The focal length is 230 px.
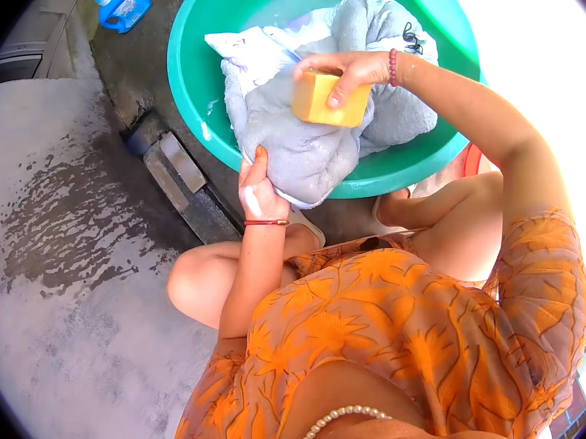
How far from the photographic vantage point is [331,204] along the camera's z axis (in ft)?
2.290

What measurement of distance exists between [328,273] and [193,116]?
41.7 cm

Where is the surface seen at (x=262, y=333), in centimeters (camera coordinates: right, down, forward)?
(-3.4, 12.3, 22.1)

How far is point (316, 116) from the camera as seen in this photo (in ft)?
0.958

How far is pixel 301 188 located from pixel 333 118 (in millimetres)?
115

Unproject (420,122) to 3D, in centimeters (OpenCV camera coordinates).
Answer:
(25.5, -19.8, 37.1)

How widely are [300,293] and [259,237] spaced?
0.105 m

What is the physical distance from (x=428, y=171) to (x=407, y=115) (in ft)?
0.410

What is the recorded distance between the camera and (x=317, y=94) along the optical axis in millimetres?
272

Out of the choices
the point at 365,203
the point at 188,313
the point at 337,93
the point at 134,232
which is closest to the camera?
the point at 337,93

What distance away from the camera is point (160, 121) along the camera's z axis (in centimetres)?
67.9

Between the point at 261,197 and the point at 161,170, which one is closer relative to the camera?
the point at 261,197

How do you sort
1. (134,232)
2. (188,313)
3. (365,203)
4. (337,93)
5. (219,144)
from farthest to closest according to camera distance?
(365,203)
(134,232)
(219,144)
(188,313)
(337,93)

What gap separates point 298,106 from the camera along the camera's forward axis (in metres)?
0.322

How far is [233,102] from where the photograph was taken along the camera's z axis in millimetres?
418

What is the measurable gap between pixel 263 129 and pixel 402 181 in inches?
11.62

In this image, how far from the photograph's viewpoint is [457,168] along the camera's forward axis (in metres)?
0.590

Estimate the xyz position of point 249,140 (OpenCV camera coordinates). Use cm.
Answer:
(-6.7, -12.0, 32.7)

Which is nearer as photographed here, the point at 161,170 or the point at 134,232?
the point at 134,232

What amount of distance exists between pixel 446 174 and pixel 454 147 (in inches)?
10.91

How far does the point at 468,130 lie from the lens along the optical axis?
19.1 centimetres

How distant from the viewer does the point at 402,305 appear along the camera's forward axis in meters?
0.167

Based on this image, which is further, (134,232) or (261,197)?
(134,232)
